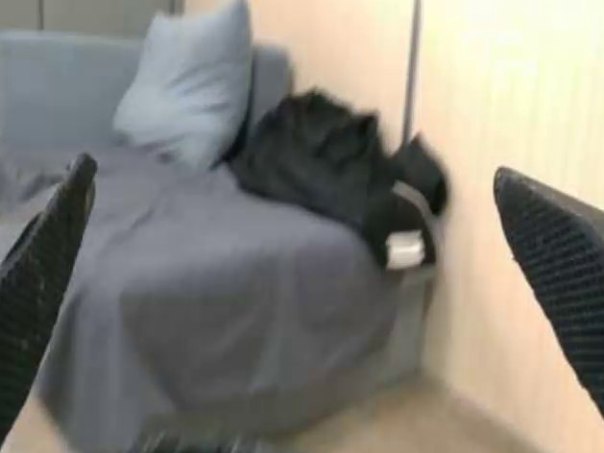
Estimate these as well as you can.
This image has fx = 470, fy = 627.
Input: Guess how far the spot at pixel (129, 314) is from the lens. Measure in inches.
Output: 23.1 in
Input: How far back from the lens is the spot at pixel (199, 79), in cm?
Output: 127.4 cm
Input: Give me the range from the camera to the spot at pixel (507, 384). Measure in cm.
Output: 95.1 cm
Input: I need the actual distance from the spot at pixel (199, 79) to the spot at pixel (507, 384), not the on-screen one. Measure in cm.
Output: 92.5 cm
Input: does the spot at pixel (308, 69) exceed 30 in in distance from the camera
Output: Yes
